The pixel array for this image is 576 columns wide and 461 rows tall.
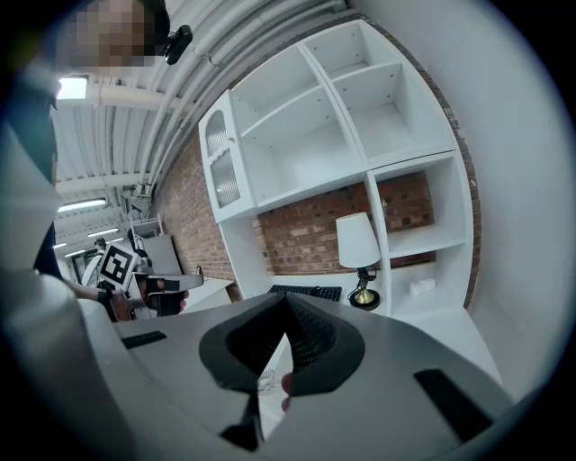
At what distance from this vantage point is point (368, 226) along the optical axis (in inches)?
17.15

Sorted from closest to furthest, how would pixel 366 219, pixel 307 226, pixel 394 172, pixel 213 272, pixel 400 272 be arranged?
pixel 394 172
pixel 366 219
pixel 400 272
pixel 307 226
pixel 213 272

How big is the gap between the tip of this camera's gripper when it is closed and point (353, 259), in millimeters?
418

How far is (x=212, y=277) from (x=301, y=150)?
67.43 inches

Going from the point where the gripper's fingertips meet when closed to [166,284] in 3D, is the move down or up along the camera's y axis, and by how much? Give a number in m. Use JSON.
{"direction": "down", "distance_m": 0.045}

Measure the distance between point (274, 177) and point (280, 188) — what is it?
0.069 metres

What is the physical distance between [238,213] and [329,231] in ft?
1.605

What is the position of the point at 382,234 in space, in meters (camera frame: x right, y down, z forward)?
(0.276, 0.015, 0.352)

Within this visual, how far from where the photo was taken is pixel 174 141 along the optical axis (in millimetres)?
1264

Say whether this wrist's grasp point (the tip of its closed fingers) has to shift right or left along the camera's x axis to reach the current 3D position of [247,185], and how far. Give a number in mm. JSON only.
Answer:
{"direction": "left", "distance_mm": 154}

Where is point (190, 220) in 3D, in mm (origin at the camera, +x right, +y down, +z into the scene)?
(-1281, -121, 1569)

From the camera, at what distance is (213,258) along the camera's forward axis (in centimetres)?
144.4

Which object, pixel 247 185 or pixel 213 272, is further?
pixel 213 272

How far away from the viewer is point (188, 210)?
1.550m

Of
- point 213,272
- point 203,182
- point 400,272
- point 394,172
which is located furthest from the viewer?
point 213,272

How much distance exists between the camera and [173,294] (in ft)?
0.672

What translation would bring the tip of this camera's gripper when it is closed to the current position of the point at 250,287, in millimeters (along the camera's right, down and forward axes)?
(-222, 308, 681)

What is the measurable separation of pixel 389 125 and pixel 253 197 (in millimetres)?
681

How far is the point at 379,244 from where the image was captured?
442 millimetres

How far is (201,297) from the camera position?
1.038 metres

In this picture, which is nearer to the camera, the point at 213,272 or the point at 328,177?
the point at 328,177

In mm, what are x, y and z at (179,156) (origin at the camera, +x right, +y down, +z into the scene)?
(-1536, -1040, 1495)

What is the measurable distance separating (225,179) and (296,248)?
577 mm

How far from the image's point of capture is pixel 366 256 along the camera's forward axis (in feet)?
1.393

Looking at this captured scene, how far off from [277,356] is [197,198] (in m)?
1.617

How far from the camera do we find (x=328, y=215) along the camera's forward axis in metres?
0.723

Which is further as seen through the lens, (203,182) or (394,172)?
(203,182)
